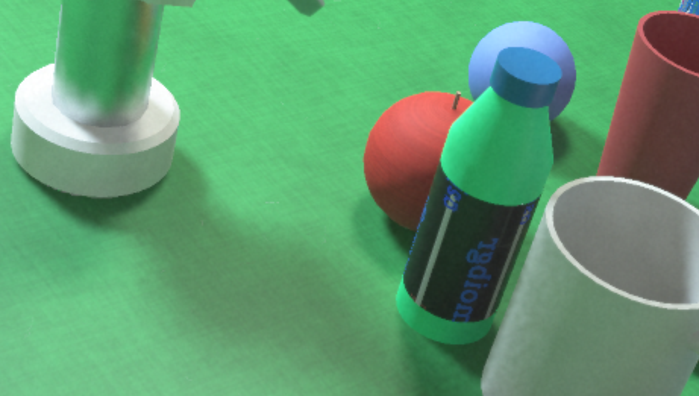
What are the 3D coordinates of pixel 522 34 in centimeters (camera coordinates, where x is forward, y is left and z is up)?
(78.9, -10.4, 9.8)

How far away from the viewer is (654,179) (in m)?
0.747

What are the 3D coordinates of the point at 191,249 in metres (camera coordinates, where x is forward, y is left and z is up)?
(0.671, 0.079, -0.026)

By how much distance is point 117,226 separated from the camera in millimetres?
673

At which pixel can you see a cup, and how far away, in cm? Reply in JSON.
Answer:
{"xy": [677, 100], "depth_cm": 71.0}

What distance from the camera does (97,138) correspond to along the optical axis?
66.8cm

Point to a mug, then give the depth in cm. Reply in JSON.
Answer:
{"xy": [605, 345], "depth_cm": 56.2}

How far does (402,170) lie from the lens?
2.232 feet

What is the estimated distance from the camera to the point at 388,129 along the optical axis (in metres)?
0.690

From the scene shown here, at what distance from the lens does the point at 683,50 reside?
76.4 cm

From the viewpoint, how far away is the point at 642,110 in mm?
727

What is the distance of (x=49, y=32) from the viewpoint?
797 millimetres
